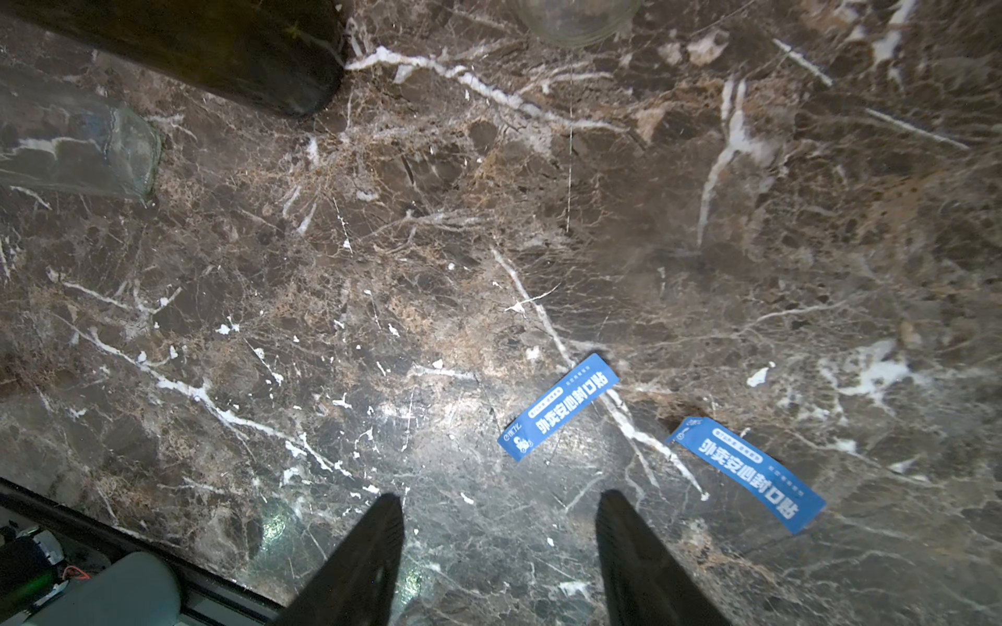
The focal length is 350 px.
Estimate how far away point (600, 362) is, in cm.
19.1
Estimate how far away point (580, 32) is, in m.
0.17
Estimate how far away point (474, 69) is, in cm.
18.9
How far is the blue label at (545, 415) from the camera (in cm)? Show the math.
True size ≈ 7.8 cm
Opposite edges: (504, 449), (607, 365)
Apparent size = √((607 − 504)² + (449 − 365)²) = 133 px
Distance from the camera = focal length × true size / apparent size = 350 × 7.8 / 133 = 20.5 cm
